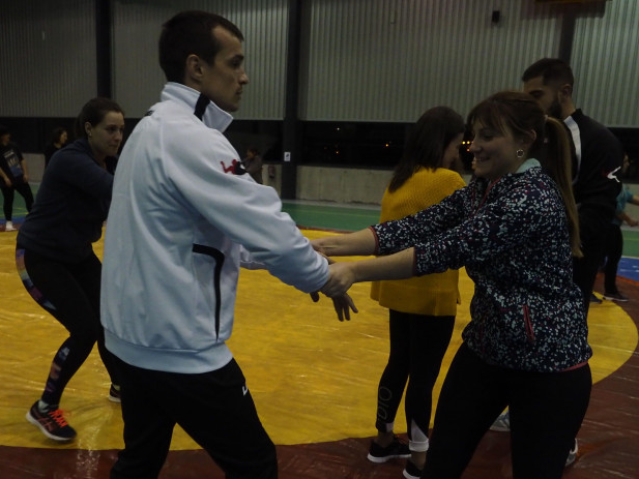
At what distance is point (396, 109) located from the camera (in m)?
15.9

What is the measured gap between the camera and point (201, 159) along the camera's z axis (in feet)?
4.84

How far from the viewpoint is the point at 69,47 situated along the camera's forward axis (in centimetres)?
1989

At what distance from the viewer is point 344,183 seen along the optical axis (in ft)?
55.0

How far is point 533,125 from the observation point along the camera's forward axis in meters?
1.84

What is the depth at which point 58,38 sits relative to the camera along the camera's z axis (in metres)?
20.1

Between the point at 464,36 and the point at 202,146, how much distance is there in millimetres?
15131

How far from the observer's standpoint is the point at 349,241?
220 centimetres

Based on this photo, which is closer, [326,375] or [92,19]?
[326,375]

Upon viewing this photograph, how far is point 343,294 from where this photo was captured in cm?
194

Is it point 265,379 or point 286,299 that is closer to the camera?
point 265,379

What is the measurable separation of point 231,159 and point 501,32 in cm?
1496

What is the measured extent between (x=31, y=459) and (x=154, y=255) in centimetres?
194

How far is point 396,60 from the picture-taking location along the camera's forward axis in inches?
622

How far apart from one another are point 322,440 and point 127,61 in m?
18.6

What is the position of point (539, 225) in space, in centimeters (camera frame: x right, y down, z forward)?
(67, -4, 170)

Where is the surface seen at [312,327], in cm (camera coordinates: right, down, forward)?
(-7, 80, 501)

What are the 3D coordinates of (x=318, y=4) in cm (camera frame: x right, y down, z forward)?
(-4, -705, 1648)

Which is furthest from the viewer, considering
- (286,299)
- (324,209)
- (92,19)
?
(92,19)

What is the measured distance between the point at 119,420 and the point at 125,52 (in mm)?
18254

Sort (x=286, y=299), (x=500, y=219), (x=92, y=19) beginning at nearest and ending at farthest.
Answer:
1. (x=500, y=219)
2. (x=286, y=299)
3. (x=92, y=19)

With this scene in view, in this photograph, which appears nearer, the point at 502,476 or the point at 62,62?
the point at 502,476

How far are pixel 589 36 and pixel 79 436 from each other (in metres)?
14.8
